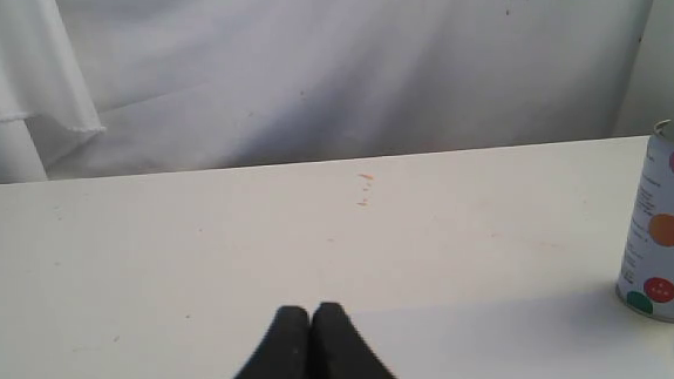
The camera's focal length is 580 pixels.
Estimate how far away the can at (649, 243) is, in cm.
42.6
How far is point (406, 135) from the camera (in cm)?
86.6
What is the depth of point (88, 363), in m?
0.417
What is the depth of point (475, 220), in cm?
56.8
